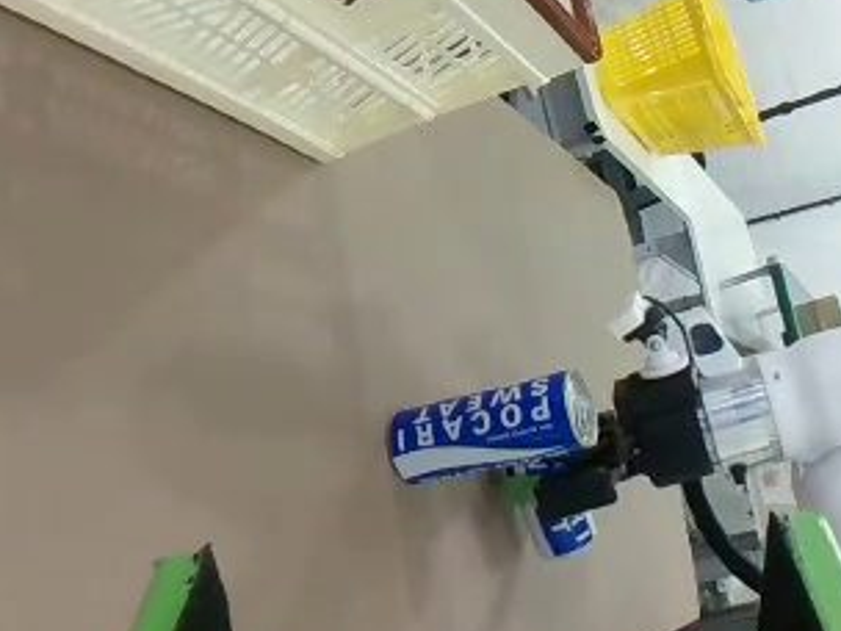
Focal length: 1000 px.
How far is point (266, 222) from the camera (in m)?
0.606
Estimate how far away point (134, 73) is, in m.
0.527
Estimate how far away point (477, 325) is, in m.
0.844
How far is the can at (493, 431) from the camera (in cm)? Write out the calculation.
True size ≈ 5.2 cm
Opposite edges: (483, 390), (502, 468)
Apparent size = √((502 − 483)² + (468 − 390)²) = 80 px
Distance from the camera = focal length × true size / apparent size = 1000 × 5.2 / 80 = 65.0 cm
